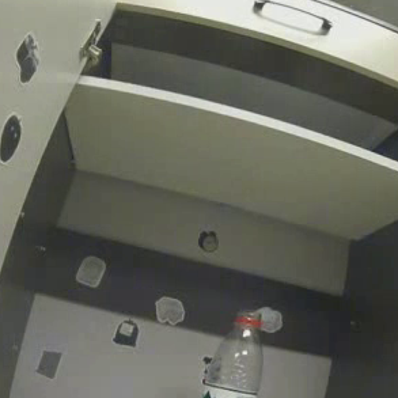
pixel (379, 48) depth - 0.600 m
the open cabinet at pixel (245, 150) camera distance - 0.555 m
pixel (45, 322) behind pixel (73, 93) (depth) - 0.087 m
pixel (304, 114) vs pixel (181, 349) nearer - Pixel (181, 349)
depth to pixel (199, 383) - 0.592 m
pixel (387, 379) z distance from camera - 0.477 m
